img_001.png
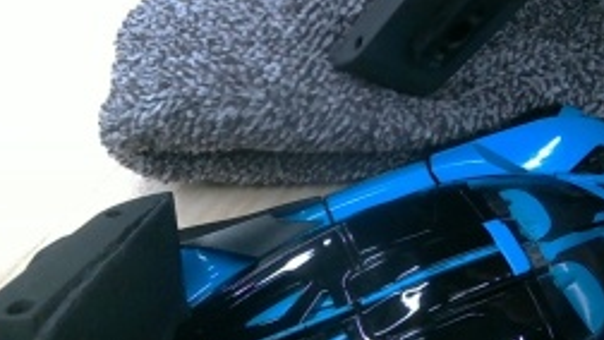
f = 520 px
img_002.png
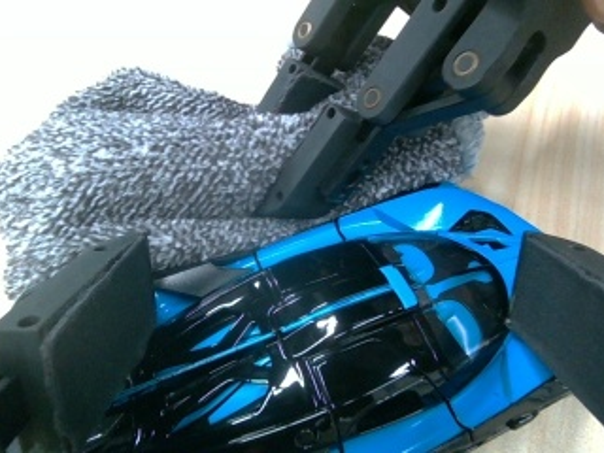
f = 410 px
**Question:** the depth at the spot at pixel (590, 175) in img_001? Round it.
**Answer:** 10cm

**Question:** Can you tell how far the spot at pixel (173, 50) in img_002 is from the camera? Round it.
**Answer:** 22cm

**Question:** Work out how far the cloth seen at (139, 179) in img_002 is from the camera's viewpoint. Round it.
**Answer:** 10cm

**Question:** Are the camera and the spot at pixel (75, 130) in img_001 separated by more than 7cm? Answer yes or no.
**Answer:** Yes

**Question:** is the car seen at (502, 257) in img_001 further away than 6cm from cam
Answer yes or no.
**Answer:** Yes

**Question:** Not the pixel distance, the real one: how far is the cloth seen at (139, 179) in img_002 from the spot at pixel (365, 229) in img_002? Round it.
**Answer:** 6cm

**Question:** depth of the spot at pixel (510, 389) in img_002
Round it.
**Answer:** 9cm

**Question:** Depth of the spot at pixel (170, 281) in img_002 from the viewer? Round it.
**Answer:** 9cm

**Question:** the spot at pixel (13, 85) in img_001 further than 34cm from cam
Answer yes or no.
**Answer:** No

